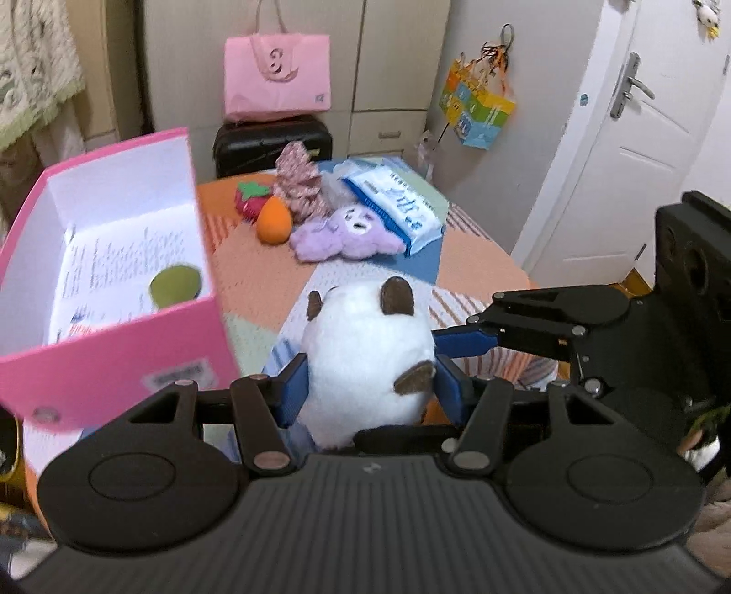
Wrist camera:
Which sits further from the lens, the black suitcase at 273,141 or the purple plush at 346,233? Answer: The black suitcase
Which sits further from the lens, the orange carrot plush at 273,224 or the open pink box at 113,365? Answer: The orange carrot plush
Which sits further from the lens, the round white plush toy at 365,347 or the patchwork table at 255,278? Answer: The patchwork table
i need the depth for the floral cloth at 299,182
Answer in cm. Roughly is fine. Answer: About 38 centimeters
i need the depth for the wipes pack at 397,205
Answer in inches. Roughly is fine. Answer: About 15 inches
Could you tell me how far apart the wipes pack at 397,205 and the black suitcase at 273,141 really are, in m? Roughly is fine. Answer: About 0.66 meters
